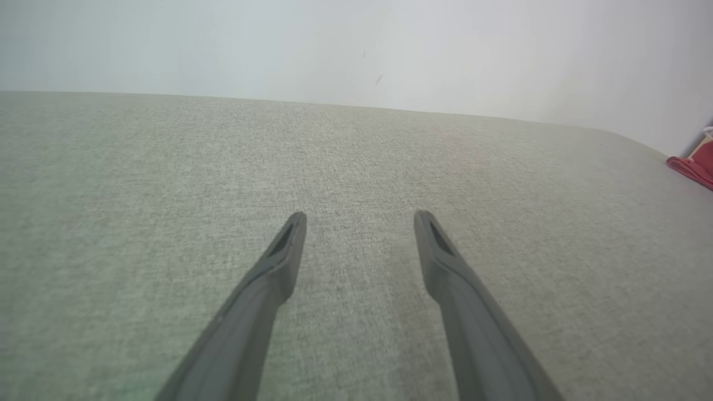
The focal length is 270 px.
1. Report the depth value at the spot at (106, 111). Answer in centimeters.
Roughly 18.5 cm from the viewpoint.
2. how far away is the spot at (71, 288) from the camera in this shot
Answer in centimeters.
The spot at (71, 288) sits about 8.4 cm away.
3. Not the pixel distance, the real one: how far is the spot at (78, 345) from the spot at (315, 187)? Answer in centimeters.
My estimate is 10.6 cm.
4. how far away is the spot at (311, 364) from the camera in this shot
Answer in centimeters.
Maybe 8.1 cm.
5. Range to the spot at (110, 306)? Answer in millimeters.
The camera is 82 mm from the spot at (110, 306).
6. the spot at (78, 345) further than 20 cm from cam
no
